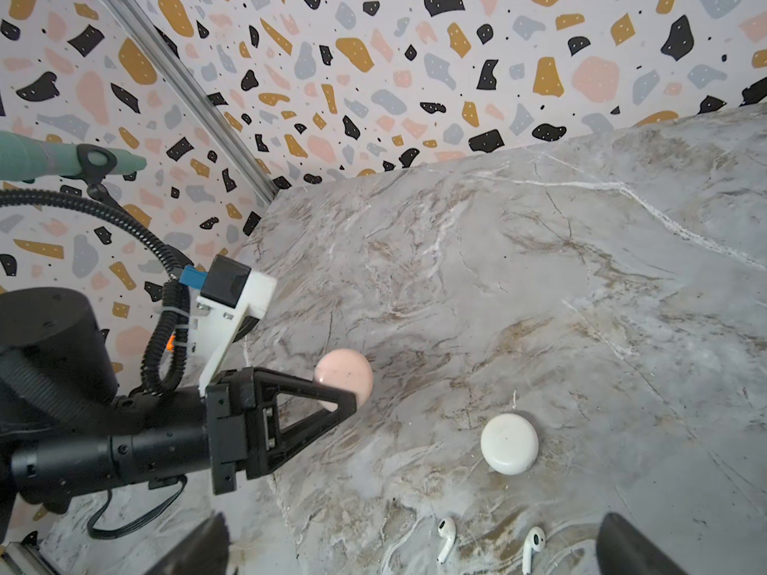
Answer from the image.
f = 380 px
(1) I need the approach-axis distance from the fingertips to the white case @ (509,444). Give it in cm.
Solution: 18.5 cm
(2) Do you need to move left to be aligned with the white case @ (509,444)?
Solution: no
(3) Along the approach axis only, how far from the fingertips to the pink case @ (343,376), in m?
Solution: 0.199 m
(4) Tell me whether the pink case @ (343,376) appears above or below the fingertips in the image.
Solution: above
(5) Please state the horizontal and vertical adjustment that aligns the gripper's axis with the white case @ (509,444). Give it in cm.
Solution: 8.6 cm to the right, 15.2 cm down
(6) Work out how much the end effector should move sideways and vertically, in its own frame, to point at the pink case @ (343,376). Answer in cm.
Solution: 5.4 cm to the left, 9.4 cm down
